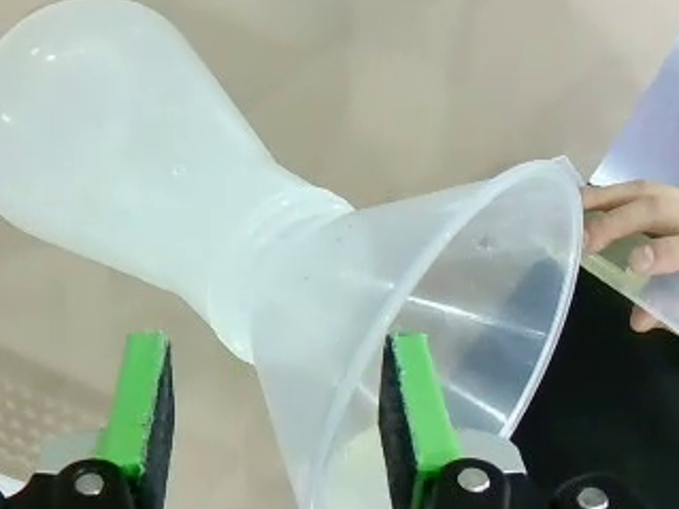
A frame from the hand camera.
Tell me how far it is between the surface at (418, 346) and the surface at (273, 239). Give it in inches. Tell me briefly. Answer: The surface at (418, 346) and the surface at (273, 239) sit about 2.0in from each other.
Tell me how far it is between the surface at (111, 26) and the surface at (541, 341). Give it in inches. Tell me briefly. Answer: The surface at (111, 26) and the surface at (541, 341) sit about 8.2in from each other.
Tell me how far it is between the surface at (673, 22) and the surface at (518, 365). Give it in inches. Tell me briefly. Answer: The surface at (673, 22) and the surface at (518, 365) sit about 19.2in from each other.
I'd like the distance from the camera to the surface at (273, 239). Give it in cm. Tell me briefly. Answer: The depth of the surface at (273, 239) is 17.7cm.
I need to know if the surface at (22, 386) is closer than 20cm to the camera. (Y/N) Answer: N
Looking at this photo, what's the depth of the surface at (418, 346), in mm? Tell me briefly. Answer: The surface at (418, 346) lies at roughly 142mm from the camera.
